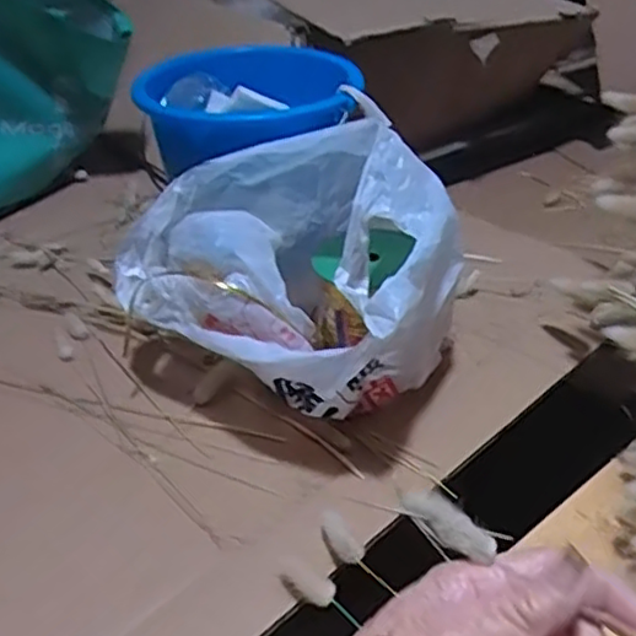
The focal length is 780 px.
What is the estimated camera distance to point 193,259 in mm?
591

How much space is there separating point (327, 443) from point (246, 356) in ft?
0.33

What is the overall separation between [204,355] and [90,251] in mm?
240

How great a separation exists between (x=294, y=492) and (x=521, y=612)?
302 millimetres

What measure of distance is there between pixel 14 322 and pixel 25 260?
0.11 m

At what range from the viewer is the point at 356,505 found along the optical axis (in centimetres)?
54.9

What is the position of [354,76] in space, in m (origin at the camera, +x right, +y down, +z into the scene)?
(0.035, -0.230, 0.754)

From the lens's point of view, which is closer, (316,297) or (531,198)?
(316,297)

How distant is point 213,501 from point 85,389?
0.18 metres

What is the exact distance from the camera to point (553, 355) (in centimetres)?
69.2

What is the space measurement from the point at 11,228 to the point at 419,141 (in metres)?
0.56

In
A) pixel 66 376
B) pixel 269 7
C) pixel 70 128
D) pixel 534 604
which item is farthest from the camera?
pixel 269 7

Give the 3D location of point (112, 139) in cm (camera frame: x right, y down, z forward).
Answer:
(-26.6, -23.1, 103.6)

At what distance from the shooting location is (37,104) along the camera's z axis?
940 millimetres

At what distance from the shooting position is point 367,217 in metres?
0.54

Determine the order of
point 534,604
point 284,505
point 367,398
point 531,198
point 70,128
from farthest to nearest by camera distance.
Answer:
1. point 531,198
2. point 70,128
3. point 367,398
4. point 284,505
5. point 534,604

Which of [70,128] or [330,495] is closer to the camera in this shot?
[330,495]

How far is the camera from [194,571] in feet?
1.68

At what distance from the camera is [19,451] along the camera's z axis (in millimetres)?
613

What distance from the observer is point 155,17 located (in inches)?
50.89

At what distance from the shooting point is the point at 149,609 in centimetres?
48.8

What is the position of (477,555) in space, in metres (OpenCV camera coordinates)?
(0.062, 0.093, 0.302)

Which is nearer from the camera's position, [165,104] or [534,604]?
[534,604]
